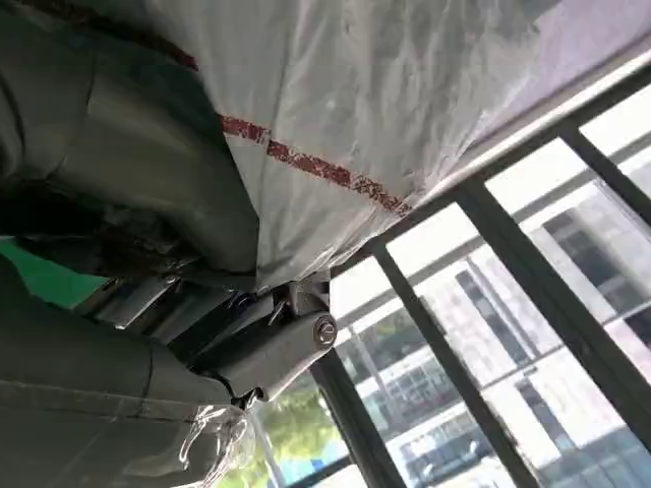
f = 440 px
> Along the camera's optical axis, how much farther is the spot at x=583, y=224 than the spot at x=501, y=462?
Approx. 1.0 feet.
> Using depth, how far is the spot at x=374, y=349 from the spot at x=583, y=224?
Approx. 3.7 feet.
> Based on this photo, what's the distance between the spot at x=501, y=462 and the spot at x=639, y=262?
Approx. 3.5 feet.
> Tell me the distance between the camera and the spot at x=417, y=264.
Approx. 7.2 feet.
> Which of the spot at x=380, y=270 and the spot at x=493, y=468 is the camera farther from?
The spot at x=380, y=270.
> Tell me how far into the scene the spot at x=374, y=349 sits, measured from the camera.
Approx. 6.8 feet.
